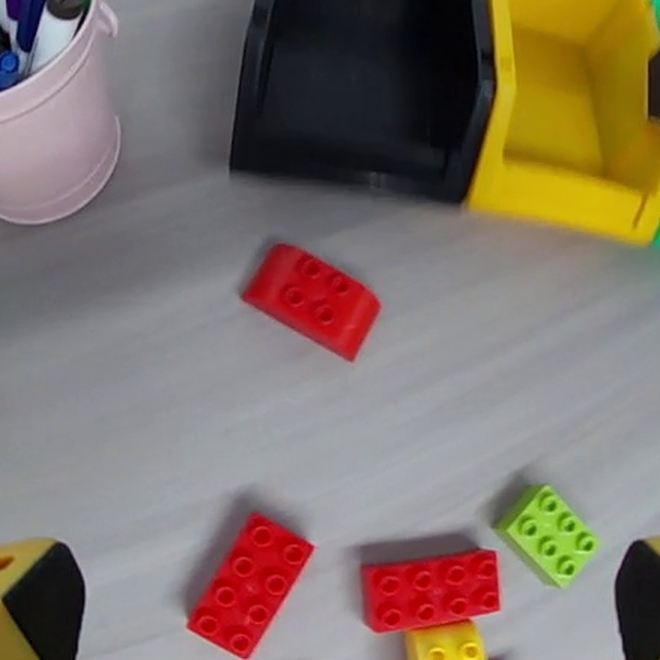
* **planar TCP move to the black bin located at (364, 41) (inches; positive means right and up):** [+0.9, +2.0]
